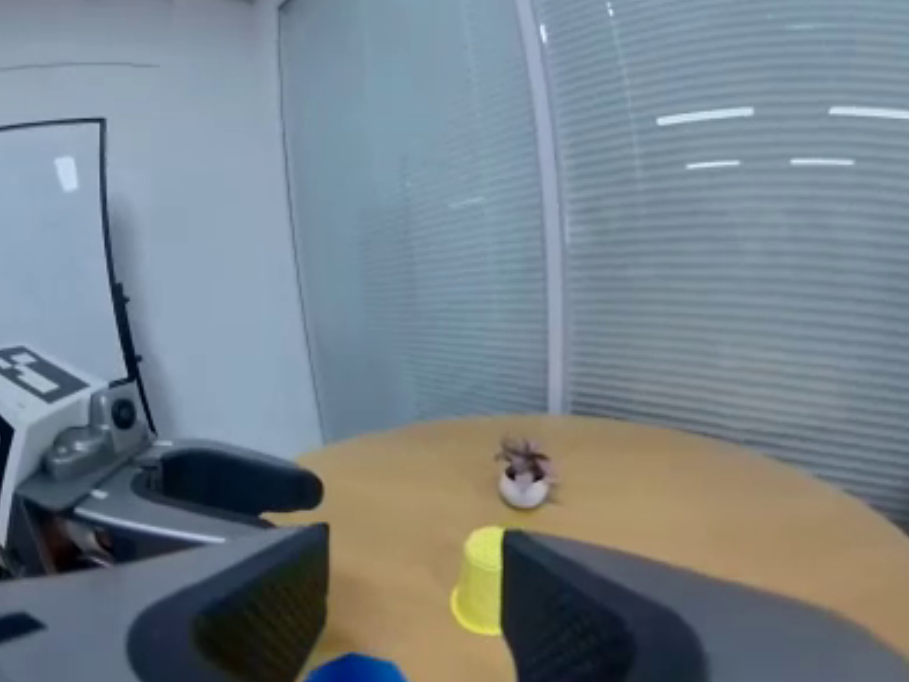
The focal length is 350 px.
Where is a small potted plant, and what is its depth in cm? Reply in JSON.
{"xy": [527, 481], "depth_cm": 39.2}
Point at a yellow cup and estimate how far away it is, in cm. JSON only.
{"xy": [481, 583], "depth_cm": 25.7}
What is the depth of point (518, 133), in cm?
66.8
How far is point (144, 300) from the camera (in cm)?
113.4
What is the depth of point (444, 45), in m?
0.718
